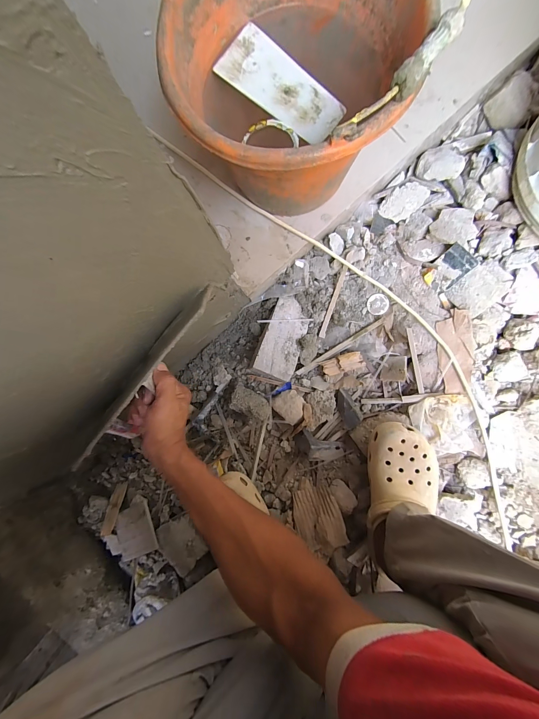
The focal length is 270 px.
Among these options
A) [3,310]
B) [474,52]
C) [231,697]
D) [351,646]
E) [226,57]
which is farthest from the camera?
[474,52]

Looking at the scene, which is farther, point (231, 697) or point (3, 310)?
point (231, 697)

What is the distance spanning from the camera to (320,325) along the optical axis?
1.702ft

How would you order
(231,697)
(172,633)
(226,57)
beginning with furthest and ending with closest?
(226,57) → (172,633) → (231,697)

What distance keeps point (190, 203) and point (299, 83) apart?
11.70 inches

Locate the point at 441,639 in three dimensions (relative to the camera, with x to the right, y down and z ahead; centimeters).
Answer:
(11.9, 19.5, 19.0)

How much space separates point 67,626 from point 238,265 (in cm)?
61.8

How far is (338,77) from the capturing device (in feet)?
1.29

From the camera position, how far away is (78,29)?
0.09m

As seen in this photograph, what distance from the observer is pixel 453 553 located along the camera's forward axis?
0.994ft

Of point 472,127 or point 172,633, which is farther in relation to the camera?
point 472,127

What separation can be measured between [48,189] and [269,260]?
367 millimetres

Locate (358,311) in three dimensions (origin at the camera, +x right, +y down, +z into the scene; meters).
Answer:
(0.167, -0.090, 0.512)

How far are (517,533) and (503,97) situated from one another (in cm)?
75.3

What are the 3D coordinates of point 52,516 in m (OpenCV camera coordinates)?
(-0.403, 0.292, 0.508)

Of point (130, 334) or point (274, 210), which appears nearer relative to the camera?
point (130, 334)

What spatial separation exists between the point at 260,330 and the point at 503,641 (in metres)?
0.46

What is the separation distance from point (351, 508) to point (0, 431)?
488 mm

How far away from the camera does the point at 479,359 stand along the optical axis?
49.2 cm

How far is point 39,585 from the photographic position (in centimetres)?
42.0

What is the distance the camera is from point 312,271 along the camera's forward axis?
515mm

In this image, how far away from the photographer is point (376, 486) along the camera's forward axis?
1.445ft

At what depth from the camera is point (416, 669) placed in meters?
0.17
